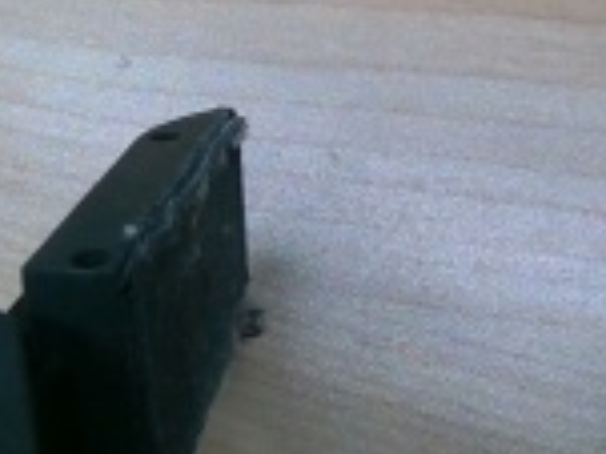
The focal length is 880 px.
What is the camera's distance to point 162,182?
0.079 metres

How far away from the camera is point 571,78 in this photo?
0.116 metres

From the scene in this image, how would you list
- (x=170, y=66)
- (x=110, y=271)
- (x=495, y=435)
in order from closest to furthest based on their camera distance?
(x=110, y=271) → (x=495, y=435) → (x=170, y=66)

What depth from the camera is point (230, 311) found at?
92 millimetres

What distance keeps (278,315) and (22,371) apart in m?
0.047

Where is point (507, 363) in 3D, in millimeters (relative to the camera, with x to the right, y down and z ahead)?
(24, 16, 102)

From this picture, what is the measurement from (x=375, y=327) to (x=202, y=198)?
3.3cm

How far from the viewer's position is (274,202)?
11.4 cm

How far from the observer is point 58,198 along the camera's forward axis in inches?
4.63

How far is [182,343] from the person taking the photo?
0.077 metres

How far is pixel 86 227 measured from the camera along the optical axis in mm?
73

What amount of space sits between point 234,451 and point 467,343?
0.095 ft

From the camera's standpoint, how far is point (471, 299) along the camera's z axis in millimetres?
106

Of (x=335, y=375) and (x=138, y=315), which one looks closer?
(x=138, y=315)

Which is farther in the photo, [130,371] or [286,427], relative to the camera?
[286,427]

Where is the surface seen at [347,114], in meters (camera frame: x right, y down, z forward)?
(0.006, -0.015, 0.118)

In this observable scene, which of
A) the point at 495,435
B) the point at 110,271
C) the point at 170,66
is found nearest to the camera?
the point at 110,271

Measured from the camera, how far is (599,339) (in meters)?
0.101

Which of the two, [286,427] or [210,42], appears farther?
[210,42]

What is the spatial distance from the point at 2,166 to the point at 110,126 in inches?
0.57

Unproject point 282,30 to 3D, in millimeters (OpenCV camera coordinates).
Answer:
(-3, -28, 125)

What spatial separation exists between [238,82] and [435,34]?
0.093ft
